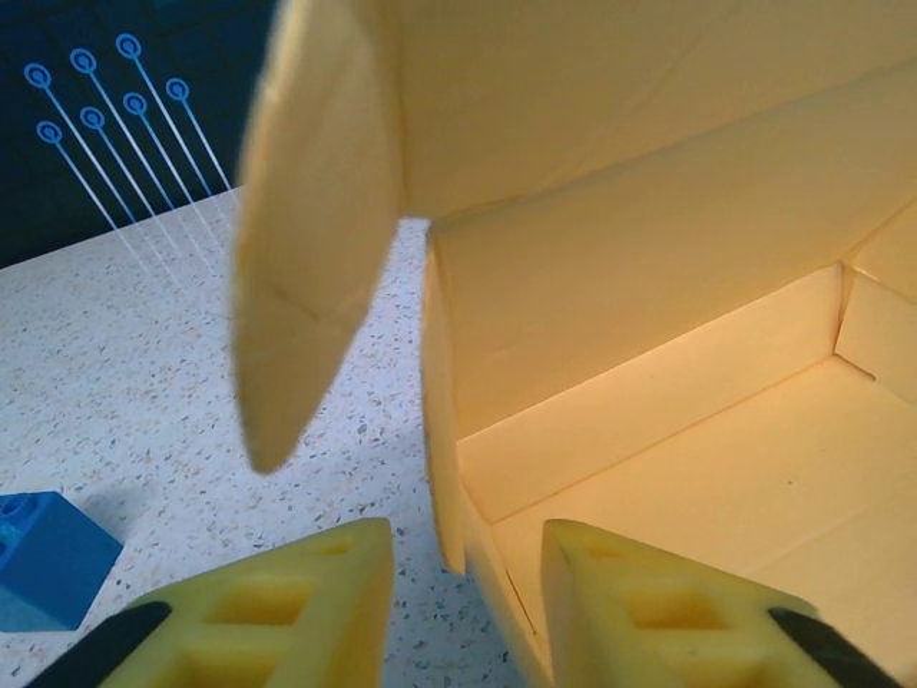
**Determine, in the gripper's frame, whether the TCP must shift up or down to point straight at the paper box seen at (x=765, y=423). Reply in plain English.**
Move down.

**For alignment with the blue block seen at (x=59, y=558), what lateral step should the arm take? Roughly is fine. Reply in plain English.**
14 centimetres left, roughly.

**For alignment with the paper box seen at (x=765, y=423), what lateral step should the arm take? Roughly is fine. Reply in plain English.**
10 centimetres right, roughly.

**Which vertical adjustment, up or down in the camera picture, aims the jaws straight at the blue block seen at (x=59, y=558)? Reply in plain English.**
Nudge it down.

